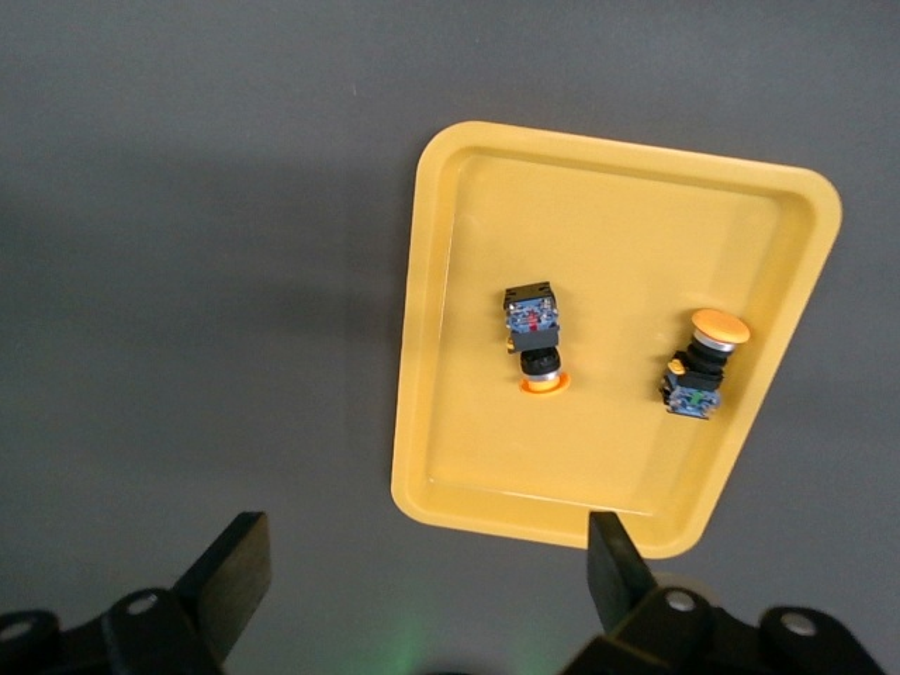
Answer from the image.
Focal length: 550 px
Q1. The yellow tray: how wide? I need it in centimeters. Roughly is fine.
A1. Approx. 26 cm

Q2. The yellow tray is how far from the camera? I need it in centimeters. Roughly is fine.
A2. Approx. 38 cm

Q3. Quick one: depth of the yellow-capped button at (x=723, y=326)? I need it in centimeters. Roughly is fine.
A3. Approx. 37 cm

